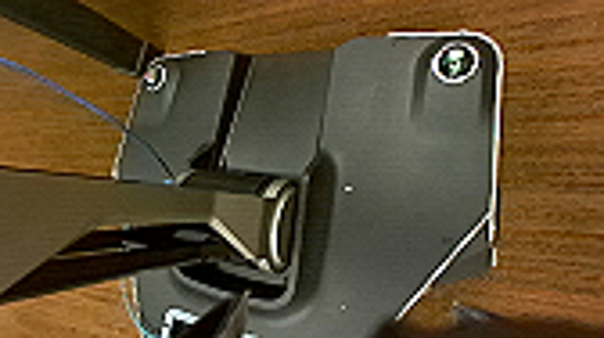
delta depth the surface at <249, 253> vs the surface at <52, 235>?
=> The depth of the surface at <249, 253> exceeds that of the surface at <52, 235> by 15.4cm.
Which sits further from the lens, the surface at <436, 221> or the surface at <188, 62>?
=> Between the surface at <188, 62> and the surface at <436, 221>, the greater distance from the camera belongs to the surface at <188, 62>.
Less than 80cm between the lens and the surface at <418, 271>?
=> yes
